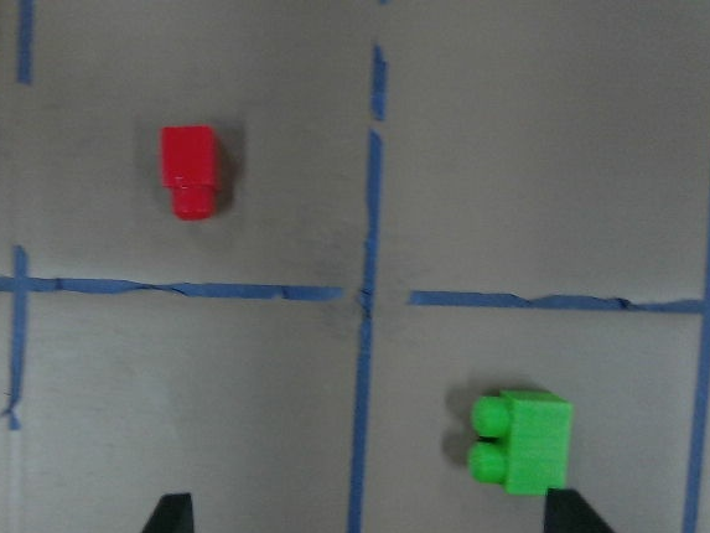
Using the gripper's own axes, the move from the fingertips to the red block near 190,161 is 9.6 centimeters left, 12.0 centimeters up and 21.4 centimeters forward.
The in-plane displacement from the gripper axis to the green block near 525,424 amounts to 11.8 centimeters right and 4.7 centimeters down.
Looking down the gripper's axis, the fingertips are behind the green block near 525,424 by 20.7 centimeters.
